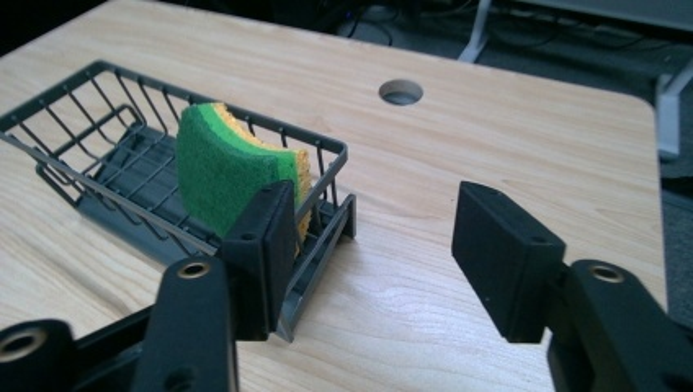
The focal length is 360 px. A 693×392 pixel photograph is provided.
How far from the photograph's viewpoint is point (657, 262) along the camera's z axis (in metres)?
0.263

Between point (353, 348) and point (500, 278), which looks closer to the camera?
point (500, 278)

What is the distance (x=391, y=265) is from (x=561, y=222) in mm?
145

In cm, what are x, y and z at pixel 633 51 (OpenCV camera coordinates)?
(129.3, -65.0, 158.6)

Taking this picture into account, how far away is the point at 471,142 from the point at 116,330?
0.339 meters

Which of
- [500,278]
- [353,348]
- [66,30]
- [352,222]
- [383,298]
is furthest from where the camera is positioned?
[66,30]

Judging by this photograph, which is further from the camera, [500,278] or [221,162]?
[221,162]

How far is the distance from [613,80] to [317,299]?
1.740 metres

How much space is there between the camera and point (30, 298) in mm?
270

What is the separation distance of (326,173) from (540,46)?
1821 mm

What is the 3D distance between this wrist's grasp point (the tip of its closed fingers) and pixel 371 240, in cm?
17.6

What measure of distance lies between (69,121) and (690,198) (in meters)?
1.590

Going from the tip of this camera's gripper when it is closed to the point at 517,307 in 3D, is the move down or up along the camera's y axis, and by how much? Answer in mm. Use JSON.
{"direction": "down", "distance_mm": 18}

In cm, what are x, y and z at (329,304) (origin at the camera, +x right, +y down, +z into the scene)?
(-1.2, 7.8, 25.5)

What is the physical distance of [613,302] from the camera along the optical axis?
2.34 inches

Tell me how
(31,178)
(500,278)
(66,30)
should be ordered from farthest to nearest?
(66,30)
(31,178)
(500,278)

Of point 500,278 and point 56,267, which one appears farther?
point 56,267

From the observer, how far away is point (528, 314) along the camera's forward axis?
0.253 feet

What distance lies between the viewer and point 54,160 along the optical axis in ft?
0.765

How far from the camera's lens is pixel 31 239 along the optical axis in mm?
305

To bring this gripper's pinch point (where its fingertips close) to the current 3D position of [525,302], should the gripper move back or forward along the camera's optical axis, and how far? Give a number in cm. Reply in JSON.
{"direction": "back", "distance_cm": 3.6}

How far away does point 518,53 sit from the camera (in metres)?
1.611

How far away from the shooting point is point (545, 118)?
36.7 centimetres

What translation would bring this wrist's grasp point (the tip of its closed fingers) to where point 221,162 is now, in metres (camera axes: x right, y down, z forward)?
(-0.077, -0.025, 0.084)

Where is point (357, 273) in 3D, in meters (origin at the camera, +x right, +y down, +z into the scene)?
(0.008, 0.059, 0.268)

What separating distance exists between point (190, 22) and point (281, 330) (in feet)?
1.666

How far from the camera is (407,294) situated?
0.841 ft
